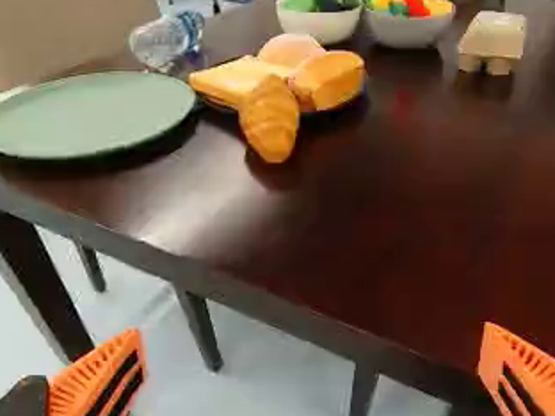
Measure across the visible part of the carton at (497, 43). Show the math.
True size ~ 9.2 cm
Endpoints: (460, 41), (524, 45)
Size in pixels = sqrt((524 - 460)**2 + (45 - 41)**2) = 64 px
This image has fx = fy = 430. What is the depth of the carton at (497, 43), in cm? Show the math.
Depth = focal length * true size / size in pixels = 430 * 9.2 / 64 = 61.8 cm
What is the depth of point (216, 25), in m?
0.910
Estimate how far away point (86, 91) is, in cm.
61.1
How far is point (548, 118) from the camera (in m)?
0.538
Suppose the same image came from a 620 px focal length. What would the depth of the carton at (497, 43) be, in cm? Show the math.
Depth = focal length * true size / size in pixels = 620 * 9.2 / 64 = 89.1 cm
